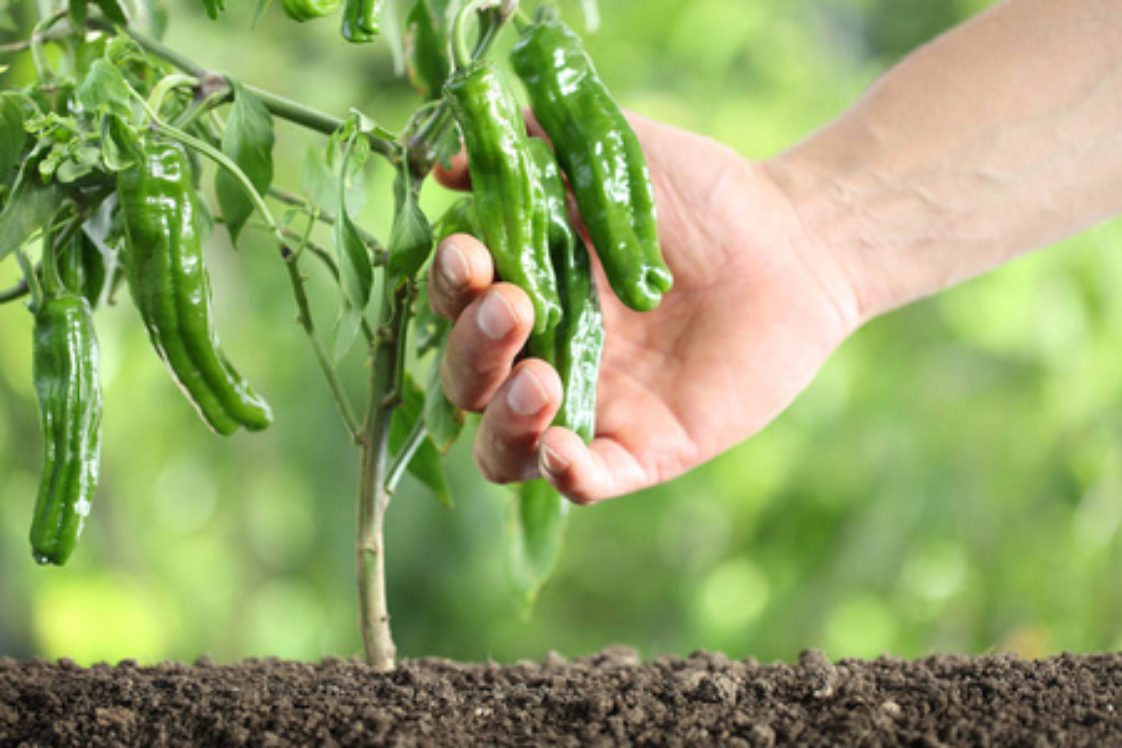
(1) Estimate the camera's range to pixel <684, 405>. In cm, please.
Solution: Pixel <684, 405> sits about 76.1 centimeters away.
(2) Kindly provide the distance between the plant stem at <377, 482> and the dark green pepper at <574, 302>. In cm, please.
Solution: About 9.2 centimeters.
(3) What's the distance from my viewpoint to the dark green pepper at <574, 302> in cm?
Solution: Roughly 67.7 centimeters from the viewpoint.
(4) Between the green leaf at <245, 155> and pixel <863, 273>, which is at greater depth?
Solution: I think pixel <863, 273>.
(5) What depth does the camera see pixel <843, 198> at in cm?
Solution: Its depth is about 79.2 centimeters.
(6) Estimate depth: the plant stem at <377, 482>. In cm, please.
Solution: Its depth is about 67.2 centimeters.
